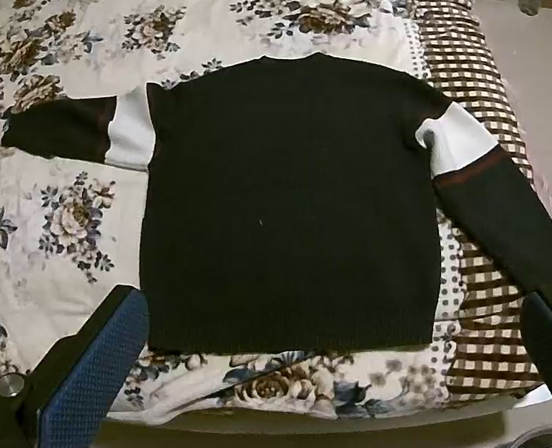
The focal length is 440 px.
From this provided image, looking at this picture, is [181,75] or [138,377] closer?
[138,377]

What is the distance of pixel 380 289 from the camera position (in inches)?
26.26

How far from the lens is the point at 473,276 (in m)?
0.656

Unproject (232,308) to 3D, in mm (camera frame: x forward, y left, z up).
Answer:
(693, 71, -135)

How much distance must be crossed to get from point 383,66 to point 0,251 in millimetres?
893

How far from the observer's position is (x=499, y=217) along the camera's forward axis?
67.1cm

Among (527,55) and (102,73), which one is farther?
(527,55)

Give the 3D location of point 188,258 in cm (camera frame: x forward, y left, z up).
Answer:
(73.5, 14.8, -5.9)

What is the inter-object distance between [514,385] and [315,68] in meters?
0.719

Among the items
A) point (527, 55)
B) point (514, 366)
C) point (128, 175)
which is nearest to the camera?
point (514, 366)

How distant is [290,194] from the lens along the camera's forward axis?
0.756 m

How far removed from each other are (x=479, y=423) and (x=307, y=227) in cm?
69.5

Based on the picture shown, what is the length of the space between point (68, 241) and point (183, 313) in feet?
0.903

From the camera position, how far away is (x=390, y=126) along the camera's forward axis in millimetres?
783

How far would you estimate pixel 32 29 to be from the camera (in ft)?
3.601

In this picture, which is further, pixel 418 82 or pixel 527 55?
pixel 527 55

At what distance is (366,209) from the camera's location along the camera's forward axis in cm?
72.1

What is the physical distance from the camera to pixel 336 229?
2.346ft

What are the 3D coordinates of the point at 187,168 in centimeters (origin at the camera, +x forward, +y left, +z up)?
(81.4, 16.6, 10.1)

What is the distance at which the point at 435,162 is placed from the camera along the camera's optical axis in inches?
28.45

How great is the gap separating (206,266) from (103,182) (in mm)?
291

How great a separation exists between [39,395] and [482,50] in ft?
3.389

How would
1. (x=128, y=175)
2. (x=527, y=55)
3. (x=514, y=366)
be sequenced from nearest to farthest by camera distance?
(x=514, y=366)
(x=128, y=175)
(x=527, y=55)
